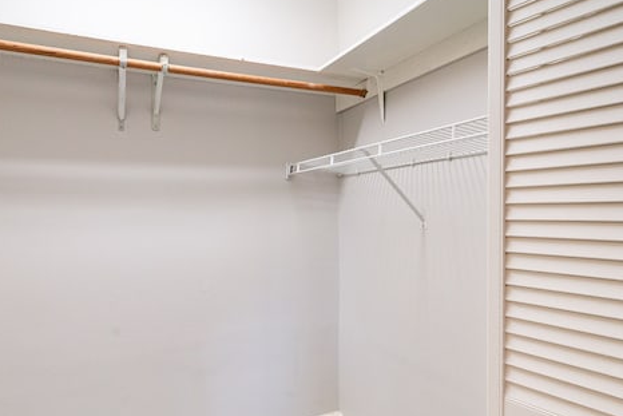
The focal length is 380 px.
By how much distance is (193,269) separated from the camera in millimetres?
1803

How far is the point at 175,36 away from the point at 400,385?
189 cm

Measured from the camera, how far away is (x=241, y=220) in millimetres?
1924

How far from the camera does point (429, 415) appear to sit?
5.22 ft

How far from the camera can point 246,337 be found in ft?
6.33

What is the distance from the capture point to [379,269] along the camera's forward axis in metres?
1.87

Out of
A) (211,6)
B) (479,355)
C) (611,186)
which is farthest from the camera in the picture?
(211,6)

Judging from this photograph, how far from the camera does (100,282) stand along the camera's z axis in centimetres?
161

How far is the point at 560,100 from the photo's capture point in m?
0.73

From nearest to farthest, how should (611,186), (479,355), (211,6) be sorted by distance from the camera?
(611,186), (479,355), (211,6)

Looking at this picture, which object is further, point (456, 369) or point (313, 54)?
point (313, 54)

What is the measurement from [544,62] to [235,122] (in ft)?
4.67

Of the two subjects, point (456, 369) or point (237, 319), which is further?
point (237, 319)

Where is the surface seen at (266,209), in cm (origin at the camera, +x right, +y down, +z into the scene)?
(-24, 1, 199)

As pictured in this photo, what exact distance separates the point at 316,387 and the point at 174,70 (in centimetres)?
176

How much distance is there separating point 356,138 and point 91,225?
135 centimetres

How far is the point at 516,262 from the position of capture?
0.78 m

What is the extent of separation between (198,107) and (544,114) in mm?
1488

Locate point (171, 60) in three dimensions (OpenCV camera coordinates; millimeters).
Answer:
(-602, -626, 1601)

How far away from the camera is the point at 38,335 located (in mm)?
1490

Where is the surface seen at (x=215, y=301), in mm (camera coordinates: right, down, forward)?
(-485, 470, 1858)

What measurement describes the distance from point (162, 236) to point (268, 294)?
626mm

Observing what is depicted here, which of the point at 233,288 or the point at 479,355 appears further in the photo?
the point at 233,288
